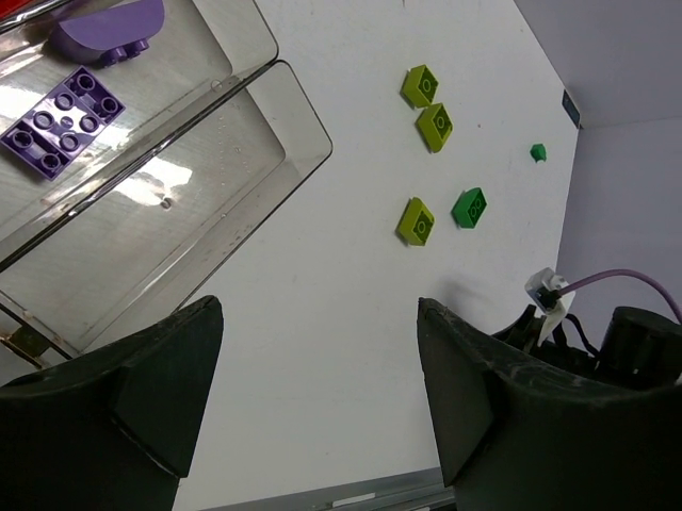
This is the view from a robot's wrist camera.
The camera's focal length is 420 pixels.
Q: If the purple lego at [60, 127] slides right in the image, does the sideways gap between it and the small green lego at [416, 226] get smaller? Format: JSON
A: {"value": "yes"}
Q: Which direction, left or right as seen in the image, should the green brick at [434, 122] be nudged to get it closer to the purple lego at [60, 127]? Format: JSON
A: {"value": "left"}
Q: By the rule that equal-sized things look smaller with distance, which of two equal-sized objects at these positions would seem largest, the green brick at [434, 122] or the purple lego at [60, 127]? Format: JSON
A: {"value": "the purple lego"}
Q: Which sideways error, left or right from the camera's view, does the green brick at [434, 122] have when the gripper is the reference? Format: JSON
A: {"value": "right"}
Q: Which statement about distance from the camera is true: the purple lego at [60, 127] is nearer or the small green lego at [416, 226] is nearer? Format: JSON
A: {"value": "the purple lego is nearer"}
